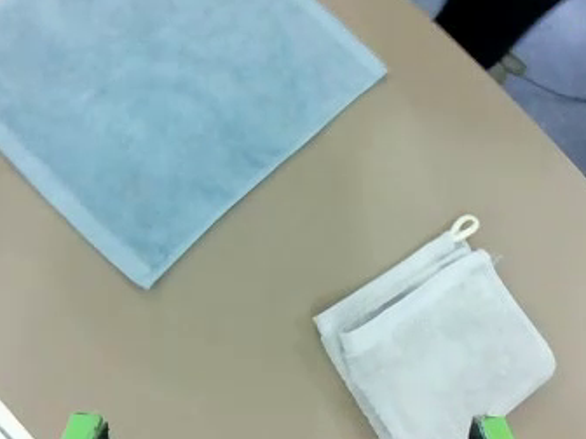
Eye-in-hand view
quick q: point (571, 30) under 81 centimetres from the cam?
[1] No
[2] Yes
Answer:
1
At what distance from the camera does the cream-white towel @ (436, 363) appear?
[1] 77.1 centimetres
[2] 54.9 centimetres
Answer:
2
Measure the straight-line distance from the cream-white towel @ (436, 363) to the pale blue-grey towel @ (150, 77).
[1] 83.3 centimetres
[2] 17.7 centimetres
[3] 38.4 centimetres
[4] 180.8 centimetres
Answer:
3
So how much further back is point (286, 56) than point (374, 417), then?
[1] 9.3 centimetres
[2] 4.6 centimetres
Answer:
1
